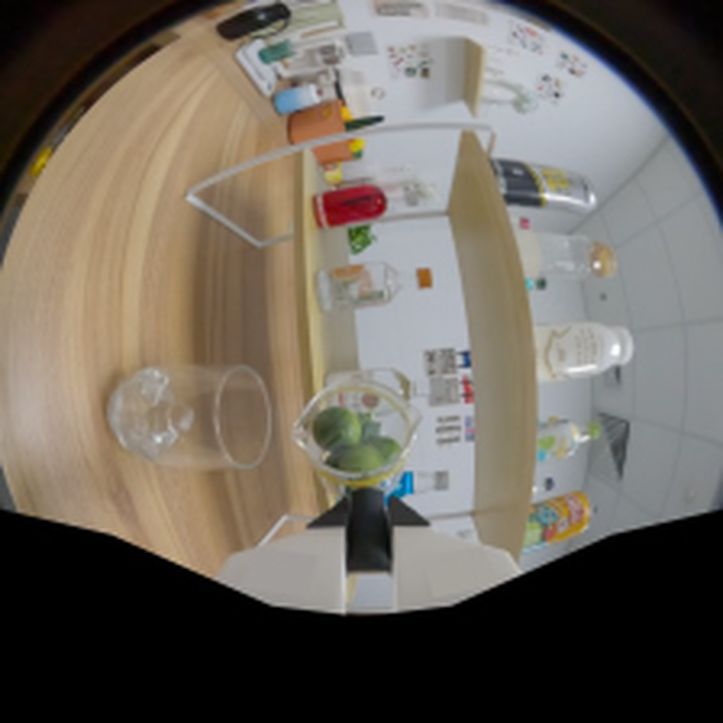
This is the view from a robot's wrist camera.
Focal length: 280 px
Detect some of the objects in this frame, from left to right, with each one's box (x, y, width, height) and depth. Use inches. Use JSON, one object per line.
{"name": "clear glass cup", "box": [107, 365, 164, 106], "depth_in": 5.1}
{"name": "wooden shelf", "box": [297, 132, 239, 426], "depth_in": 9.2}
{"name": "red bottle", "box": [313, 184, 74, 45], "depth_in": 9.0}
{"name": "clear glass bottle", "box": [316, 261, 117, 52], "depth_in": 8.8}
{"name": "clear glass bottle", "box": [516, 229, 100, 52], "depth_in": 7.7}
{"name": "white bottle", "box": [533, 323, 100, 61], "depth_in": 7.4}
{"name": "clear glass bottle", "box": [536, 416, 64, 46], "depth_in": 7.8}

